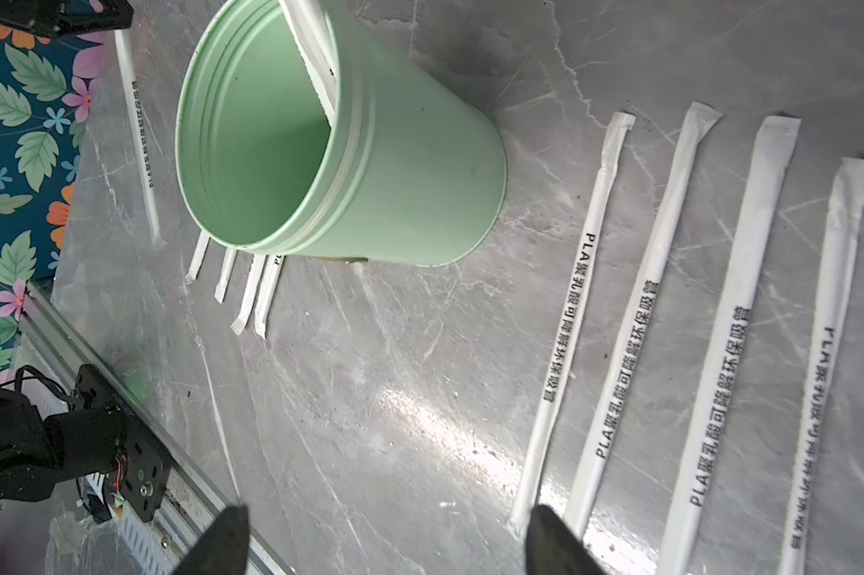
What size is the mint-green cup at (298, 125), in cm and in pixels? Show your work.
Real size ≈ 18.0 cm
Edge pixels: (181, 92), (504, 185)
Size in pixels = √((504 − 181)² + (185 − 92)²) = 336 px
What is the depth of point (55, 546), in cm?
60.5
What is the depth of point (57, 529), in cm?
60.5
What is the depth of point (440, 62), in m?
0.326
